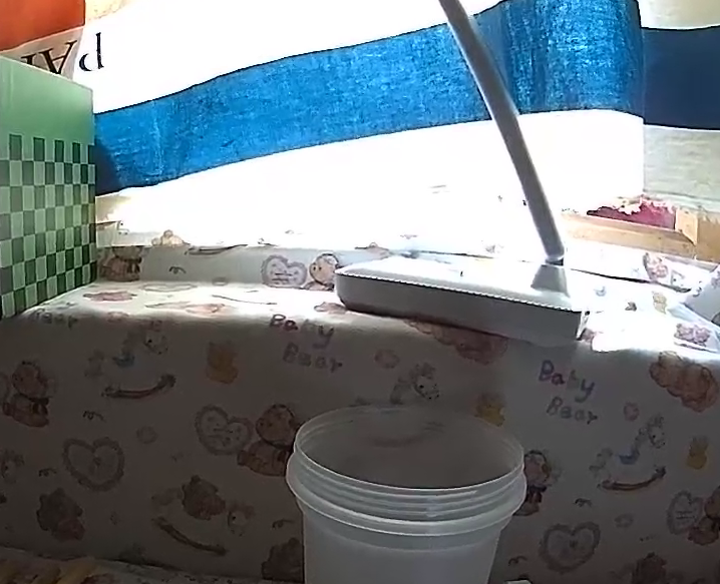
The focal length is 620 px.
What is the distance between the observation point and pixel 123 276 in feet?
1.27

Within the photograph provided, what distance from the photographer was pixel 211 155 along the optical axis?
15.51 inches

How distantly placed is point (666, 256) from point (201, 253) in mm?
342

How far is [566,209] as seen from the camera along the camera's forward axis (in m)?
0.30

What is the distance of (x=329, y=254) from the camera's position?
15.57 inches

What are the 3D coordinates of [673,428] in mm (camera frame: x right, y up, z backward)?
(172, -63, -297)

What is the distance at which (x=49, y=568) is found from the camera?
0.27 metres

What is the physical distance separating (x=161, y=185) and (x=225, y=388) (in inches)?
7.04

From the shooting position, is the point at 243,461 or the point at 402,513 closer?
the point at 402,513

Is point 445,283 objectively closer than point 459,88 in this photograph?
Yes

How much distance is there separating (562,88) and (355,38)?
150 millimetres

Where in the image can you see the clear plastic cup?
[404,554]

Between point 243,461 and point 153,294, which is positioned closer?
point 243,461

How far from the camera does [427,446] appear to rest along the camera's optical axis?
0.952 ft

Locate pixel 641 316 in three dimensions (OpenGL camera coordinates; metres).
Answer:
(0.182, -0.008, -0.368)

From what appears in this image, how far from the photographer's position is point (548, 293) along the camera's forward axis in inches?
11.26

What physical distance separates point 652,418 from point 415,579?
167 mm

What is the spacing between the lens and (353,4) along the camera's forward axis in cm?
37.2
